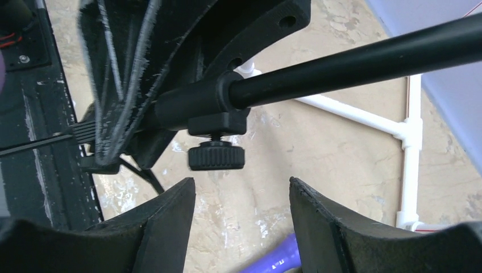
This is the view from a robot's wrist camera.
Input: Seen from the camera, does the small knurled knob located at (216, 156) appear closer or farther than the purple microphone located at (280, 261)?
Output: closer
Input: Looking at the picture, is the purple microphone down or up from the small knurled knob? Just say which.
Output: down
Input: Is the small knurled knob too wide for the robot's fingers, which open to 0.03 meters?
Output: nope
